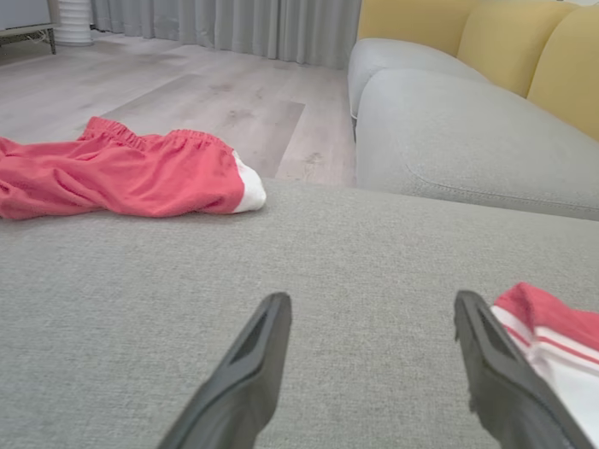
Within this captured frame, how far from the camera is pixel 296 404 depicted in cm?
19.6

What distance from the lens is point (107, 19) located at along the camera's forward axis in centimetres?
372.1

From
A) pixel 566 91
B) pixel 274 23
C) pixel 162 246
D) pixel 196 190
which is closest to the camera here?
pixel 162 246

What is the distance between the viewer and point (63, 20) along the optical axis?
290.5cm

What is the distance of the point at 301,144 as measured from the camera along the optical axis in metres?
1.77

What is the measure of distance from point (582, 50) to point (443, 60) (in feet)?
2.56

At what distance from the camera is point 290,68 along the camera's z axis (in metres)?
3.28

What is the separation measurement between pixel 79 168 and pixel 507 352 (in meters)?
0.35

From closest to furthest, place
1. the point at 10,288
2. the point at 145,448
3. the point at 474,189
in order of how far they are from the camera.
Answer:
the point at 145,448, the point at 10,288, the point at 474,189

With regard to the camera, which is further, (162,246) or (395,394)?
(162,246)

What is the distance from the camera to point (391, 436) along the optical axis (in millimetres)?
181

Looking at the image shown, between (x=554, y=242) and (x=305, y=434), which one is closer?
(x=305, y=434)

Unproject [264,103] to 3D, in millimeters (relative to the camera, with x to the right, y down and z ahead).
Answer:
(-168, -615, 2277)

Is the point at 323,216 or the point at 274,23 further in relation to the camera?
the point at 274,23

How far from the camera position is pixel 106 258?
0.30m

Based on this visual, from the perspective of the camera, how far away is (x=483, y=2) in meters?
2.44

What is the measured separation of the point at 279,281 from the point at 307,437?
0.375ft

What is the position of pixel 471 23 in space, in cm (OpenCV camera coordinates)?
(99.4, -117.3, 240.6)

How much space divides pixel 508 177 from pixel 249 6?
3407 millimetres

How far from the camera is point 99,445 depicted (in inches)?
7.09

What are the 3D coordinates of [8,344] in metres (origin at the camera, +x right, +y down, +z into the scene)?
(-0.147, 0.061, 0.228)

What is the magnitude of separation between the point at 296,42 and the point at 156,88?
1677 mm

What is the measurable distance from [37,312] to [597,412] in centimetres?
30.5
